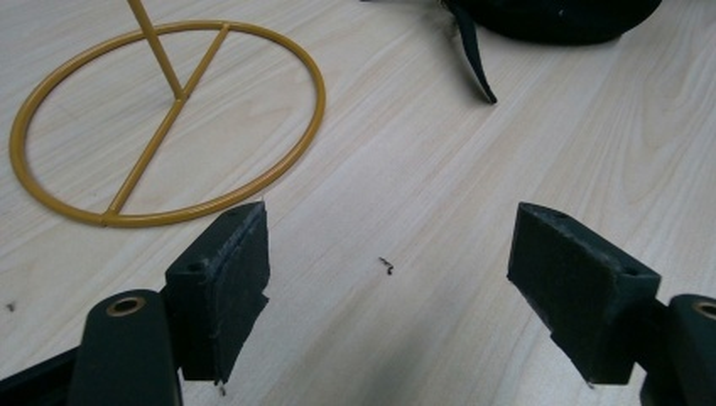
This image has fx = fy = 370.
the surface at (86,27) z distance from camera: 24.3 cm.
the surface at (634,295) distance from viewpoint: 6.5 cm.
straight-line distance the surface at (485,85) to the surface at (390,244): 11.4 cm.
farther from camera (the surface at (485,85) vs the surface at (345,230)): The surface at (485,85).
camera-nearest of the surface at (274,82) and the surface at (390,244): The surface at (390,244).
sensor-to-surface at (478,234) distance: 16.0 cm.
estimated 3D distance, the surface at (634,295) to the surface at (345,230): 10.9 cm.
